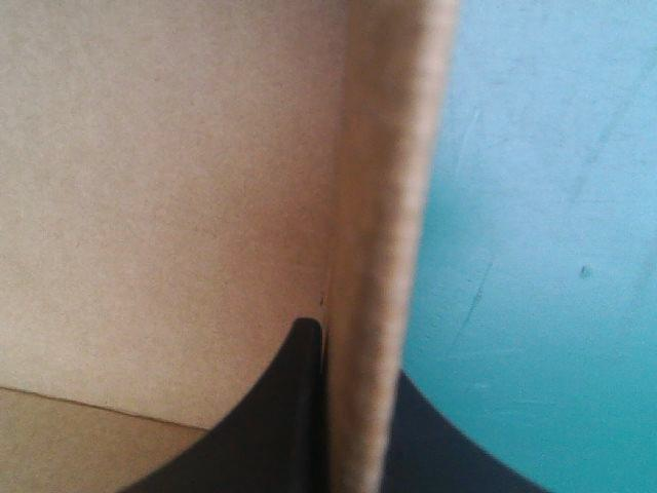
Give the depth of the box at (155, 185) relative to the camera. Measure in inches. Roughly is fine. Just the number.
7
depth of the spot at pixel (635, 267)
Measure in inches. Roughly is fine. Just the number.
7
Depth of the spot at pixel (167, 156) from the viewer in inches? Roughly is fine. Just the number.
7
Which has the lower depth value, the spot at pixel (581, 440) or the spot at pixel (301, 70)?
spot at pixel (301, 70)
